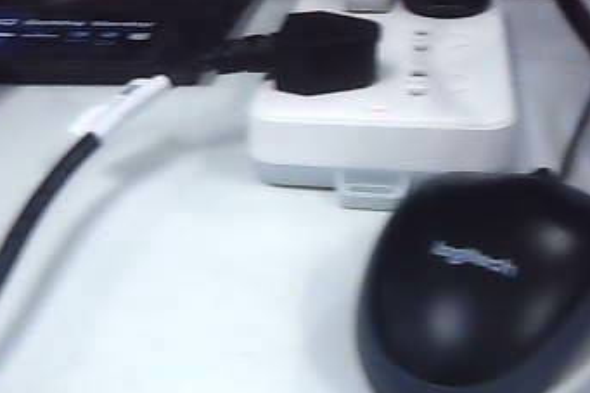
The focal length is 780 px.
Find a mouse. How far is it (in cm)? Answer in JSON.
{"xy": [490, 279], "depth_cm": 19.7}
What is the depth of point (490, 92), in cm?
27.7
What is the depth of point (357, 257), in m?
0.252
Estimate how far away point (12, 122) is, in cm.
32.9
